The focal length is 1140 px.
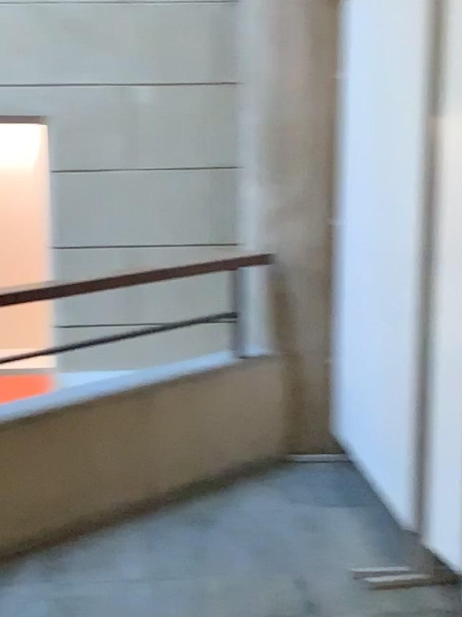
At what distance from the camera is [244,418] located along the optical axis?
487 centimetres

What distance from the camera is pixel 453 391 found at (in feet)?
10.4

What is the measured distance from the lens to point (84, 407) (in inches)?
167

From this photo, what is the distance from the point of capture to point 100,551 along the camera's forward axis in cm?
397

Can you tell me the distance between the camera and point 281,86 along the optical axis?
471 centimetres

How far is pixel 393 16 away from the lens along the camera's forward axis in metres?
3.65

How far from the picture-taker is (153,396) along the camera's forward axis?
4.53 meters

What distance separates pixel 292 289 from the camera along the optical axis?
4.95 meters

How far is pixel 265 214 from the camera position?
480 cm
